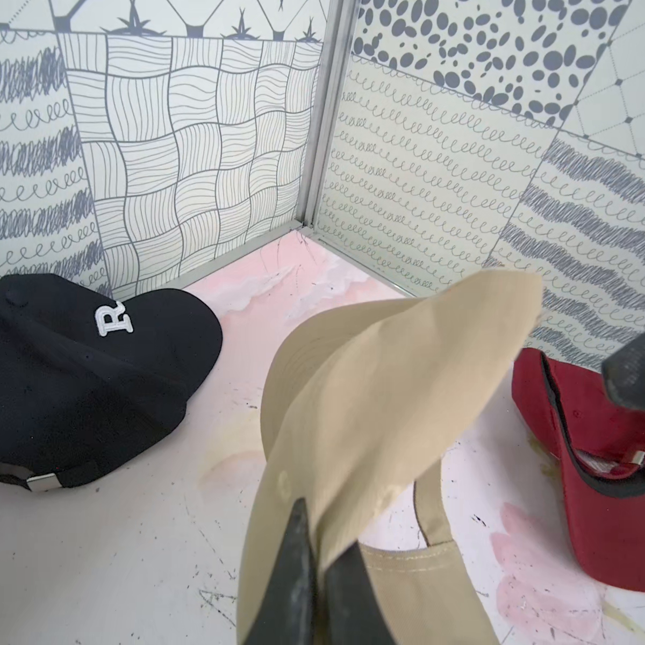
The approach-axis offset between the TCP and the silver metal buckle is 13.3 cm.
The side-to-side move that centers the gripper on the silver metal buckle is 21.3 cm to the left.
